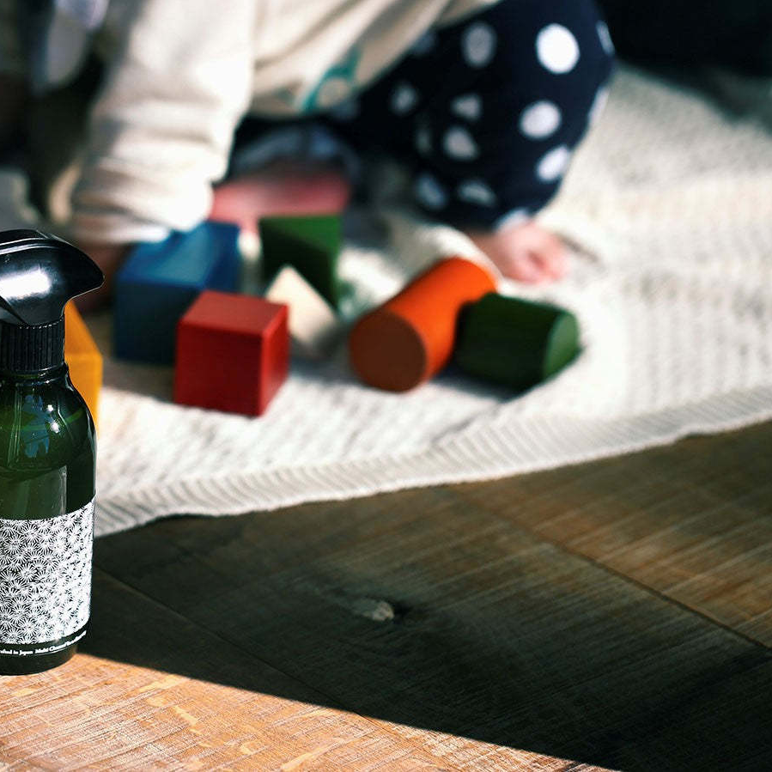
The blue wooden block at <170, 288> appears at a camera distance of 46.7 in.
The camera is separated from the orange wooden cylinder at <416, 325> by 45.9 in.
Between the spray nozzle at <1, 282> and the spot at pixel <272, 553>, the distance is 9.5 in.
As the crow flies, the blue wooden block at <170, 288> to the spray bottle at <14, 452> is 12.5 in.
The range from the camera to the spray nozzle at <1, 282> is 34.0 in.
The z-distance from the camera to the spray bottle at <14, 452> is 34.9 in.
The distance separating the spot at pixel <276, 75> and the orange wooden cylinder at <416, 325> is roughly 9.0 in.
